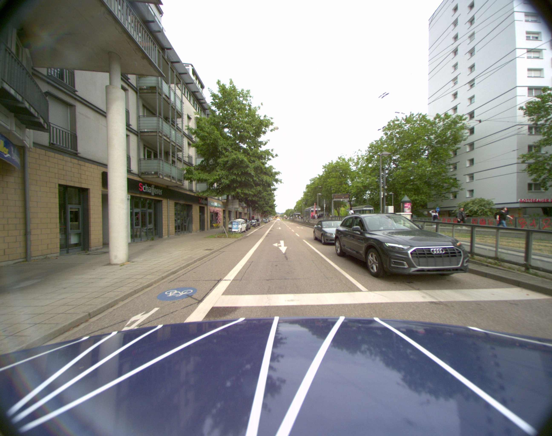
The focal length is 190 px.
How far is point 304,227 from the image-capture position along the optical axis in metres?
33.9

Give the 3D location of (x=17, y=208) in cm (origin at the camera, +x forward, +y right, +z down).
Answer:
(666, -893, -40)

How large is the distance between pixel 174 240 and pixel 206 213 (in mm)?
9369

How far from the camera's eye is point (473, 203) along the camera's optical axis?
91.8 feet

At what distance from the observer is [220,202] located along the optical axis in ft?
97.9

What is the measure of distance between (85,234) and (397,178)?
43812 millimetres

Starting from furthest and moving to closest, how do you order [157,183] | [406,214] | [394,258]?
[406,214]
[157,183]
[394,258]

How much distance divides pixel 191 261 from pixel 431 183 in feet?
148

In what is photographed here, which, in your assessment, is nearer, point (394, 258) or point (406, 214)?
point (394, 258)

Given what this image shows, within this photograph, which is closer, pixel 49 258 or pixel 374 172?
pixel 49 258

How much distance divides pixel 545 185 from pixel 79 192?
44644 mm

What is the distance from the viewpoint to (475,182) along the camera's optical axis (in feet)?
111

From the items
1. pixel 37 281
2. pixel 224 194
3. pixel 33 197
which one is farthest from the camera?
pixel 224 194

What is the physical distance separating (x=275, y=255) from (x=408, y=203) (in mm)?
32920

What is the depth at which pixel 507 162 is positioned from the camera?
29.2 meters

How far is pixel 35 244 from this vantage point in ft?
23.5

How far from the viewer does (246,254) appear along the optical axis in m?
9.24

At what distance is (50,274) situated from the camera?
233 inches

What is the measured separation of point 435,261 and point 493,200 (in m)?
41.8

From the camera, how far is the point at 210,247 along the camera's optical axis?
1114 cm

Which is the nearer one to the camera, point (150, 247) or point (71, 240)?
point (71, 240)

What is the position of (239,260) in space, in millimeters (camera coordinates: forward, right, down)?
(7967, -1561, 1667)

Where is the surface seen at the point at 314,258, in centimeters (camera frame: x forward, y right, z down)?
(841, 160, 168)
